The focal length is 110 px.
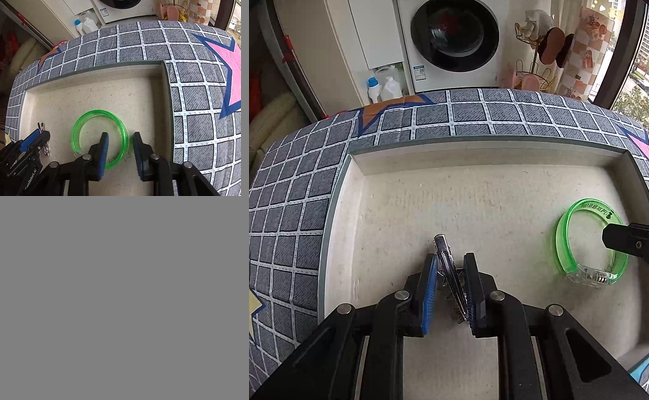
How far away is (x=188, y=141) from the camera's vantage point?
108 mm

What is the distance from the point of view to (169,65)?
0.146 meters

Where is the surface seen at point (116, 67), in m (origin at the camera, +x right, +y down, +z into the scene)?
(-0.005, -0.037, 0.133)

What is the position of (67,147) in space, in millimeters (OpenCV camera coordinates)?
(-82, 74, 145)

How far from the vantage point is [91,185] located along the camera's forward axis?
0.116 meters

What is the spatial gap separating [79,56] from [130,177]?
22.1 centimetres

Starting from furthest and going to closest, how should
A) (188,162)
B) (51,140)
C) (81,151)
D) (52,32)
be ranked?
(52,32) → (51,140) → (81,151) → (188,162)

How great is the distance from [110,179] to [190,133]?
4.51 inches

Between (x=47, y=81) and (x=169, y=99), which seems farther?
(x=47, y=81)

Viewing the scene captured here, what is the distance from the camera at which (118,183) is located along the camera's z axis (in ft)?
0.358

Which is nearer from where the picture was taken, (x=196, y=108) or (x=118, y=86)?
(x=196, y=108)

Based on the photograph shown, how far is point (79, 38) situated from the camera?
221mm

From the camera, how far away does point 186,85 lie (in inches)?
5.12

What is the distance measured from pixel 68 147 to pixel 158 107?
0.142 m

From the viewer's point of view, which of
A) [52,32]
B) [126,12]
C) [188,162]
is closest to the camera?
[188,162]

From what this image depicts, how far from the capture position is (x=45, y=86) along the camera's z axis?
179 mm

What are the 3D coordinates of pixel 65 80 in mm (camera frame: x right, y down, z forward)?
(-87, -29, 163)

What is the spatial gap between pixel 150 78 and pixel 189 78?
0.184ft

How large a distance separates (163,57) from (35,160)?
231 millimetres

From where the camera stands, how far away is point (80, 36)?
102.3 centimetres

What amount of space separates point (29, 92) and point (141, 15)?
1227 millimetres

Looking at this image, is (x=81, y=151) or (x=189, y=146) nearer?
(x=189, y=146)

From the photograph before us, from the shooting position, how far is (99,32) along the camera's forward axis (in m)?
0.210
